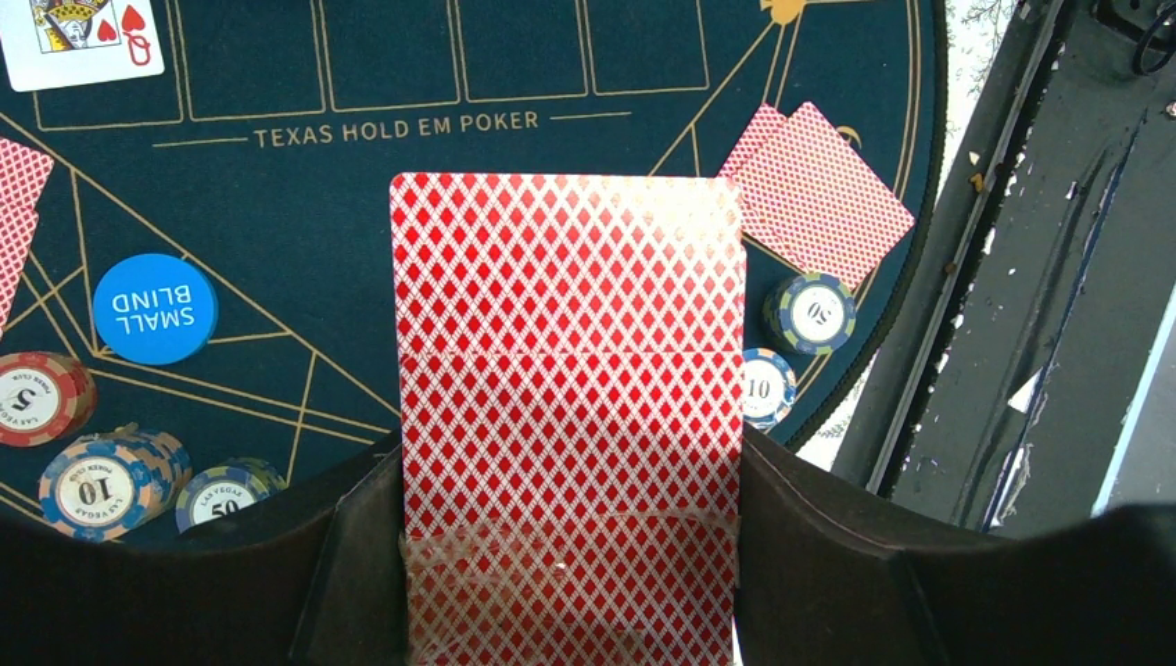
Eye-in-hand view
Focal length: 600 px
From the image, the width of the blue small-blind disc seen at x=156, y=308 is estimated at 0.053 m.
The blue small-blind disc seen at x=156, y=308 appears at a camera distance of 0.265 m.
